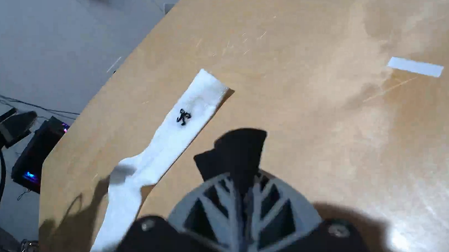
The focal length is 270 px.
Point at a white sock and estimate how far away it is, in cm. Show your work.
Location: (141, 170)
Opposite edges: (90, 248), (209, 74)
Span in the image = √((209 − 90)² + (248 − 74)²) = 211 px
True span ≈ 26.1 cm
Depth = focal length × true span / span in the image = 270 × 26.1 / 211 = 33.4 cm
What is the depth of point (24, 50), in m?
1.690
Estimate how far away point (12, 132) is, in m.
0.303
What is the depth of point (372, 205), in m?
0.164
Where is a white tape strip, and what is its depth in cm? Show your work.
Location: (403, 64)
Opposite edges: (389, 62), (441, 72)
Span in the image = √((441 − 389)² + (72 − 62)²) = 53 px
True span ≈ 4.1 cm
Depth = focal length × true span / span in the image = 270 × 4.1 / 53 = 20.9 cm
